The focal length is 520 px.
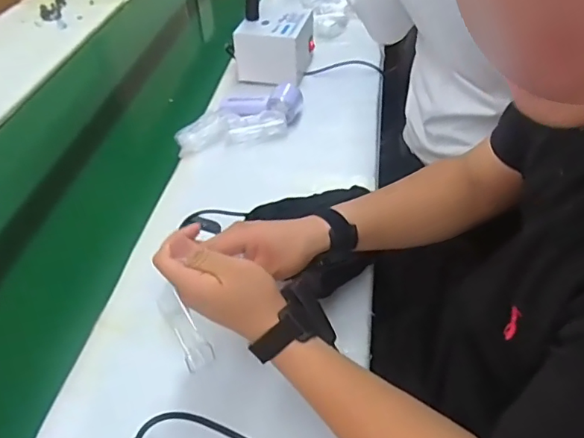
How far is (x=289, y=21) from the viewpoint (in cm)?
106.8

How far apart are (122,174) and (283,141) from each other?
41.4cm

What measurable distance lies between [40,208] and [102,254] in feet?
0.665

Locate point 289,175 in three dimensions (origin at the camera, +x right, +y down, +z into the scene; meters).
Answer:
(-0.005, -0.072, 0.873)

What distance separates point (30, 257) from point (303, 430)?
1.836 feet

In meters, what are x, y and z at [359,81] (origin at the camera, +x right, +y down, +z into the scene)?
(0.141, -0.284, 1.080)

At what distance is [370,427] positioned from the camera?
1.450 ft

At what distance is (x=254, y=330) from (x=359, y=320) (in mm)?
214

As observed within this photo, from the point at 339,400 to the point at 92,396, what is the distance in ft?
1.004

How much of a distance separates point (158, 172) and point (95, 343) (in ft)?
2.293

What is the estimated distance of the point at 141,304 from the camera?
67.3cm

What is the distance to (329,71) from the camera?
3.730 feet

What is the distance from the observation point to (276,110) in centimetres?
93.7

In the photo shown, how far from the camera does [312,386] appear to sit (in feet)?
1.503

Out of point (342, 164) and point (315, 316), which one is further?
point (342, 164)

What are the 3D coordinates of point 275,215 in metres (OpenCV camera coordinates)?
(-0.022, -0.005, 0.694)

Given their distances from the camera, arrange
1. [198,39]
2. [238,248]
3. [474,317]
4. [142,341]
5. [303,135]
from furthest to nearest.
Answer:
[198,39] → [303,135] → [142,341] → [238,248] → [474,317]

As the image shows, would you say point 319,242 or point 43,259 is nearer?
point 319,242

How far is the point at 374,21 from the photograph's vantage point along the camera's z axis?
0.784 m

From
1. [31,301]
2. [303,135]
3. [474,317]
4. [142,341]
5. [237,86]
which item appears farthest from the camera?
[237,86]

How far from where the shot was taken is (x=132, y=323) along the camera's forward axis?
653mm

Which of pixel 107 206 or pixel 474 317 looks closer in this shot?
pixel 474 317
